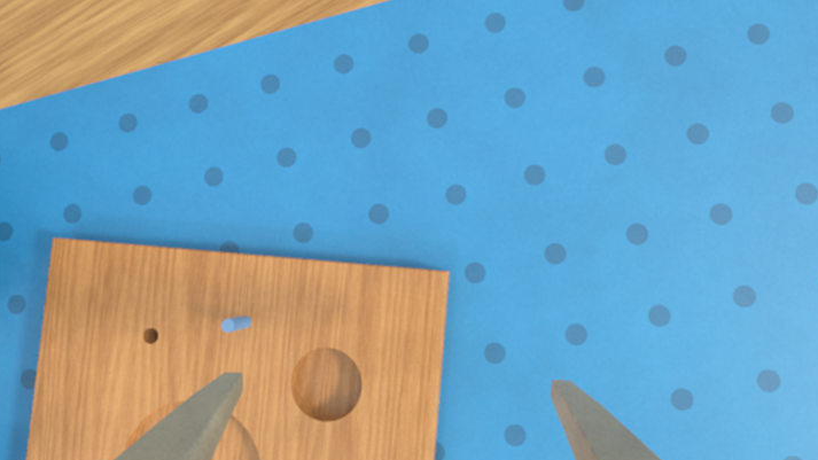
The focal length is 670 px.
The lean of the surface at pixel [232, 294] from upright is 90 degrees.
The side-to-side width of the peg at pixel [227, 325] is 0.4 cm.
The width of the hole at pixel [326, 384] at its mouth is 2.6 cm.
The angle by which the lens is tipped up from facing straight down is 8 degrees.
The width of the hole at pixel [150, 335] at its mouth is 0.6 cm.
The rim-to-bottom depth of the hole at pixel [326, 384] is 0.9 cm.
